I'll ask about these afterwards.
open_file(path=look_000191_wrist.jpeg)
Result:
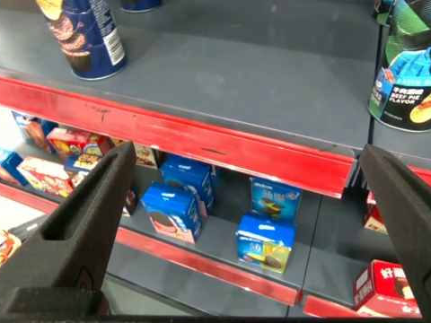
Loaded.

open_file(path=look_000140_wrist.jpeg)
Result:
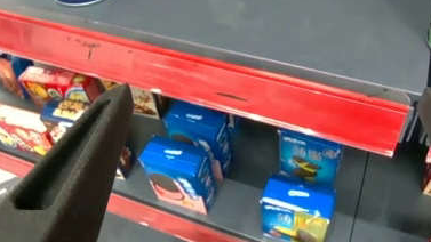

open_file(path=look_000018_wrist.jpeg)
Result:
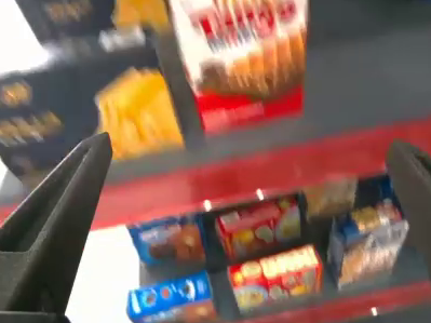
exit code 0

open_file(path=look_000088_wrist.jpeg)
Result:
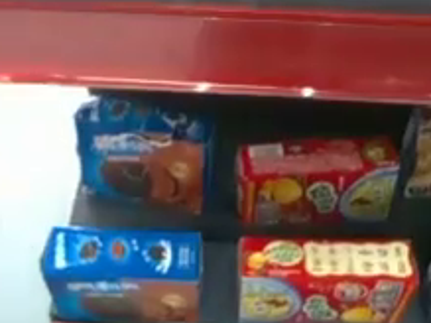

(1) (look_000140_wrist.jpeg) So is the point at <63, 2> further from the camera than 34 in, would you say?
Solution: nope
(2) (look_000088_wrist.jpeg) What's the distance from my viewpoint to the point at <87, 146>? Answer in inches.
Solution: about 24.1 in
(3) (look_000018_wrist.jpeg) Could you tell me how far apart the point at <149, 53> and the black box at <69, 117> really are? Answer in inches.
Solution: about 3.2 in
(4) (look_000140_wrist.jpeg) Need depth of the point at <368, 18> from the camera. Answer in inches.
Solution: about 11.3 in
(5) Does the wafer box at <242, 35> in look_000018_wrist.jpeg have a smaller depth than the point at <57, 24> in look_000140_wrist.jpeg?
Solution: yep
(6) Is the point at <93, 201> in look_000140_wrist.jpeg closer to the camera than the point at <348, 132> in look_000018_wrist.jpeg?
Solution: yep
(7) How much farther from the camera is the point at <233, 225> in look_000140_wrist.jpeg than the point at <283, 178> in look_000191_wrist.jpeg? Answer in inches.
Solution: 12.3 in
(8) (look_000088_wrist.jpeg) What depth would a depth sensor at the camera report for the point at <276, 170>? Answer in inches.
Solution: about 23.3 in
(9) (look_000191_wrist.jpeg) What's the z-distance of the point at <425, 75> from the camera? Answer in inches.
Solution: about 8.3 in
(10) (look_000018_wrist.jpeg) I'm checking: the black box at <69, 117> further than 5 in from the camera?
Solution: yep
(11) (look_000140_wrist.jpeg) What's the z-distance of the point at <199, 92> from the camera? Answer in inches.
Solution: about 12.1 in
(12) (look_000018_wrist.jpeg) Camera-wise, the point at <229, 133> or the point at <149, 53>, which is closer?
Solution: the point at <149, 53>
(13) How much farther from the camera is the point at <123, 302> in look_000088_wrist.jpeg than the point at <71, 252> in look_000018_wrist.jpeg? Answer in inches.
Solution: 17.9 in
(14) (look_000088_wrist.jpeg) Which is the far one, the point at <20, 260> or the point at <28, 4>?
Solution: the point at <20, 260>
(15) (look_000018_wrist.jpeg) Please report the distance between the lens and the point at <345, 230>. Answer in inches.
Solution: about 19.5 in
